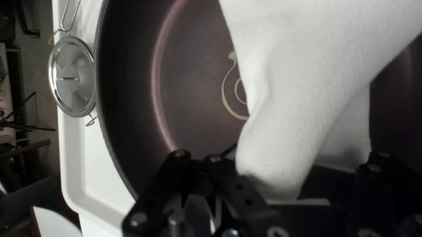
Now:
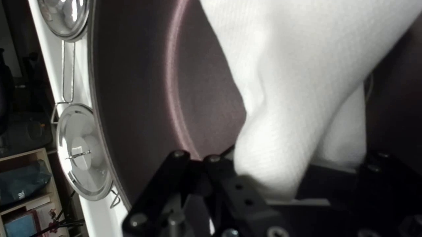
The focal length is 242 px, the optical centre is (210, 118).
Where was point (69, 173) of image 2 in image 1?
[55, 90]
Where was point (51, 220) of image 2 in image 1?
[0, 118]
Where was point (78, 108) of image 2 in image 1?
[75, 41]
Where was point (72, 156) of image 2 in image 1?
[61, 78]
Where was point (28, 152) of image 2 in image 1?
out of view
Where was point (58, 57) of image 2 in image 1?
out of view
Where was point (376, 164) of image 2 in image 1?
on the gripper
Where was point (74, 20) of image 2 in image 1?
out of view
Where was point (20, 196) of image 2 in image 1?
out of view
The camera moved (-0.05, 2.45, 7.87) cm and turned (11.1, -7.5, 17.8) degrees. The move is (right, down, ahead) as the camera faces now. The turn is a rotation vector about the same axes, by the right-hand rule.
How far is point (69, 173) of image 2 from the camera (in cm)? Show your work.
In image 1: (55, 90)
Lens distortion: small
With the camera's turn undone = (55, 90) rotated by (-11.1, 7.5, -17.8) degrees = (100, 178)
Parallax in x = 100 - 69 = 31 px
Pixels from centre = 100 - 210 = -110 px
Depth = (focal length * move right - pixels from centre * move ahead) / parallax = (242 * (-0.05) - (-110) * 7.87) / 31 = (-12.1 - (-865.7)) / 31 = 853.6 / 31 = 27.5 cm
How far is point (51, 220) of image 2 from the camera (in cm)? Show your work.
In image 1: (0, 118)
Lens distortion: small
With the camera's turn undone = (0, 118) rotated by (-11.1, 7.5, -17.8) degrees = (59, 219)
Parallax in x = 59 - 51 = 8 px, too small to triangulate
Depth: about 193.6 cm
